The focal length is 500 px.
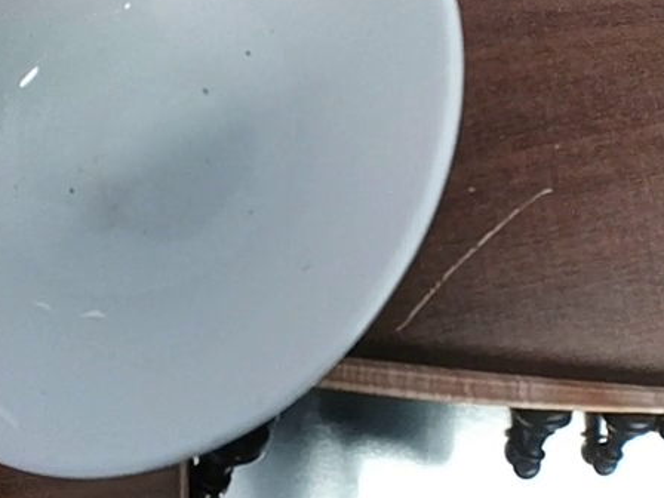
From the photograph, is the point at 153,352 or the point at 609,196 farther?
the point at 609,196

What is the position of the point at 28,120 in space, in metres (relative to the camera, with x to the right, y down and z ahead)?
(-0.074, -0.033, 0.105)

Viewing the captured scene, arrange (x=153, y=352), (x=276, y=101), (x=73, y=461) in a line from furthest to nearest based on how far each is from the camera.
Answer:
(x=276, y=101)
(x=153, y=352)
(x=73, y=461)

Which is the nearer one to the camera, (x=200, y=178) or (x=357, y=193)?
(x=357, y=193)

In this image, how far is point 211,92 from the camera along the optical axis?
11.6 centimetres

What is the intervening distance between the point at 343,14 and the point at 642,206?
98mm

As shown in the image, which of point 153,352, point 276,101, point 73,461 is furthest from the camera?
point 276,101

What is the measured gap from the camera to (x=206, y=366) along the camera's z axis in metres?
0.072

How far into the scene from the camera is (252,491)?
12.5cm

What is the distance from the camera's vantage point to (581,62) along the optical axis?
0.122m

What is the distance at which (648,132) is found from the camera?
121mm

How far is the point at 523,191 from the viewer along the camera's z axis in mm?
123

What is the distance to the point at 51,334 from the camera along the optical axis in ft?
0.284

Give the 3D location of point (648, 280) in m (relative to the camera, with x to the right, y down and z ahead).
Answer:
(0.089, 0.007, 0.121)

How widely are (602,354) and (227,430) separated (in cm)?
10.8

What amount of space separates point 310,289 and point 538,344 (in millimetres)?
79

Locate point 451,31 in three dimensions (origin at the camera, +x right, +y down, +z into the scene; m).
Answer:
(0.015, -0.028, 0.059)

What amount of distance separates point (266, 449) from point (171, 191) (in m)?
0.071

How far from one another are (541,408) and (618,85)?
0.301 ft

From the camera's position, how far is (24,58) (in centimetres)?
9.7

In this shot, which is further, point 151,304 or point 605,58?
point 605,58

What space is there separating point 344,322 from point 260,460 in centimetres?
8.3

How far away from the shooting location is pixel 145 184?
0.116 metres
